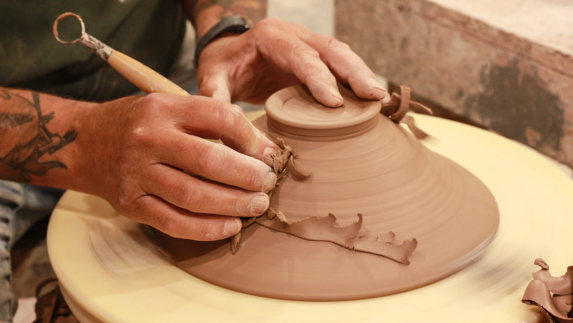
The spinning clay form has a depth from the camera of 59.1 cm.
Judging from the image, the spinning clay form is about 23.5 cm long.
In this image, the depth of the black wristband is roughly 83.7 cm.
